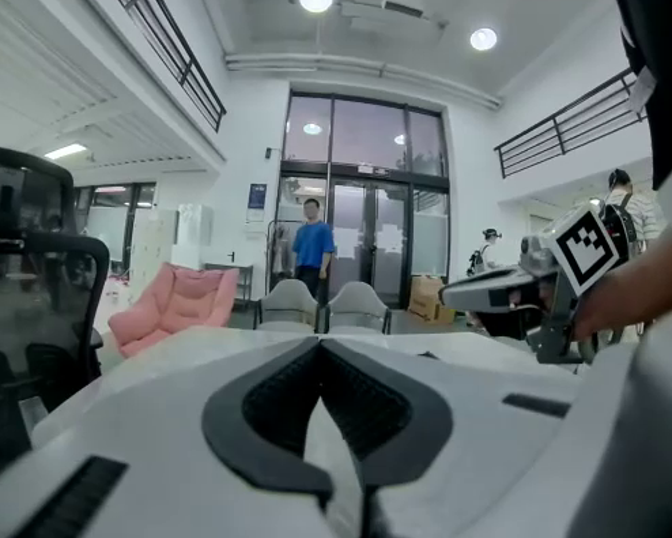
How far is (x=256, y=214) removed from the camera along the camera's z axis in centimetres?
321.8

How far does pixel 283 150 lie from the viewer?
3.421 m

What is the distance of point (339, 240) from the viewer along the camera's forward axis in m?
3.823

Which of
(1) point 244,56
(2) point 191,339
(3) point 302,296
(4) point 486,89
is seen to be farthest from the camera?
(4) point 486,89

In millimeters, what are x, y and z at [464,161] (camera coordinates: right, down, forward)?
(2824, -2222, 3689)

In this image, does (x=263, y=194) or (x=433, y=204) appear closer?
(x=263, y=194)

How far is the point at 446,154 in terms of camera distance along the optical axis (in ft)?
12.955

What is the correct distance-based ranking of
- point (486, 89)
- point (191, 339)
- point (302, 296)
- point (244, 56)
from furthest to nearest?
point (486, 89) → point (244, 56) → point (302, 296) → point (191, 339)

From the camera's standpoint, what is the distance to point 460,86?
10.185ft

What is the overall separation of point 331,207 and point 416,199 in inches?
72.93

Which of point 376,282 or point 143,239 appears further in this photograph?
point 376,282

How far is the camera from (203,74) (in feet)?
6.206

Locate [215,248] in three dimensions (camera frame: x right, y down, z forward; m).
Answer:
(-2.049, -0.310, 3.150)

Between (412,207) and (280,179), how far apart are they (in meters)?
2.693

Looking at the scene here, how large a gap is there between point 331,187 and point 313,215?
1.185 m

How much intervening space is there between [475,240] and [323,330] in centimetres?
388.5

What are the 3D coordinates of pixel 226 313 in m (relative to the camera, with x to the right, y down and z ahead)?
(-0.664, 0.290, 1.161)

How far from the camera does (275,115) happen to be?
3.090 meters

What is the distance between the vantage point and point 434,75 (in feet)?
9.830

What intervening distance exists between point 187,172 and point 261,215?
170.3cm

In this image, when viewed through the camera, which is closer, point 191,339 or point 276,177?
point 191,339

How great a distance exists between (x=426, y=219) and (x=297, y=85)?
3955mm

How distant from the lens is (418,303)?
369.9cm
